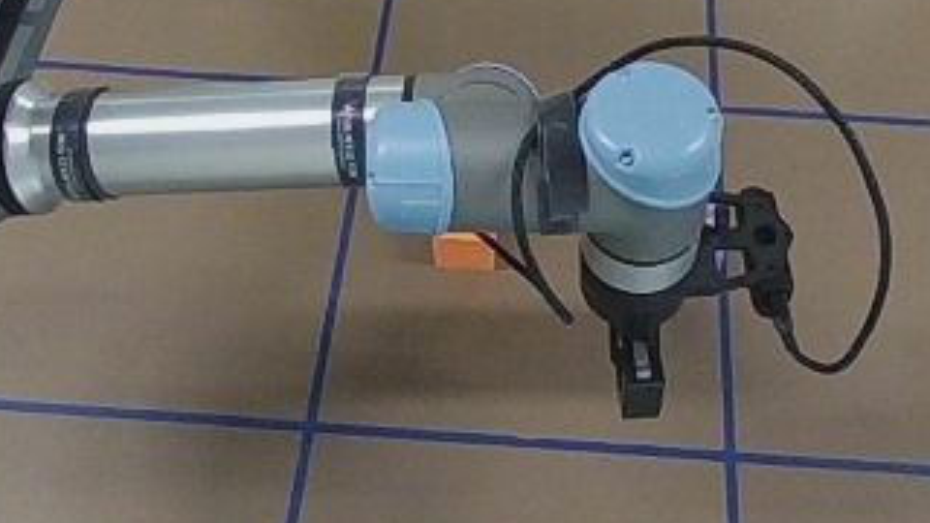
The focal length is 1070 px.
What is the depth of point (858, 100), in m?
1.250
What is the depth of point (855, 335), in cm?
107.5
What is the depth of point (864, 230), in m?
1.148
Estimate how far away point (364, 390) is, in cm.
104.4
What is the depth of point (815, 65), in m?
1.289
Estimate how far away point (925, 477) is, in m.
0.997
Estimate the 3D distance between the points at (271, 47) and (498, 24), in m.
0.274
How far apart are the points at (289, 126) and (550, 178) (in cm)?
21.5
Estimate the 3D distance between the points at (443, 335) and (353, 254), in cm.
13.4
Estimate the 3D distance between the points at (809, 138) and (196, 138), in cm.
74.6
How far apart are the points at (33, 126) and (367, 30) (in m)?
0.616
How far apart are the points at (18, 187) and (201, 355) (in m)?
0.396
